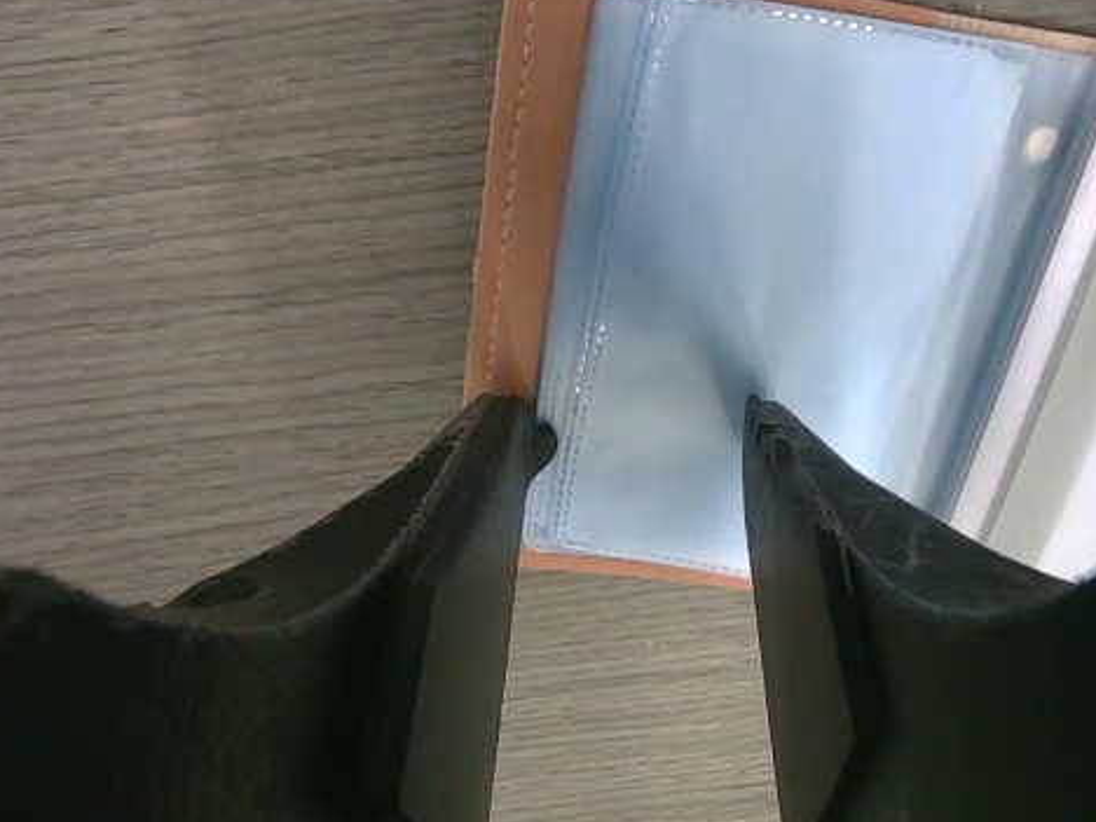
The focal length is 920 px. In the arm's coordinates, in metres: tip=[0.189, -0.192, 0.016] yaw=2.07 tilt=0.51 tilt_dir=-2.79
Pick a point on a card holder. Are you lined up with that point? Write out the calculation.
Card holder: pixel (715, 282)
Where the gripper would land: (632, 421)
Gap right in the picture ≈ 0.013 m
Gap up in the picture ≈ 0.025 m
Picture right, in the arm's axes = (cos(yaw), sin(yaw)) = (cos(2.07), sin(2.07)) = (-0.479, 0.878)
Picture up, in the arm's axes = (-sin(yaw), cos(yaw)) = (-0.878, -0.479)
Move = gap right × picture right + gap up × picture up = 0.013 × (-0.479, 0.878) + 0.025 × (-0.878, -0.479) = (-0.028, -0.001) m
Target = tip + move = (0.189, -0.192) + (-0.028, -0.001) = (0.161, -0.193) m
Length of the move = √((-0.028)² + (-0.001)²) = 0.028 m
Lined up (within 0.02 m)? 0.028 ≥ 0.02, so no
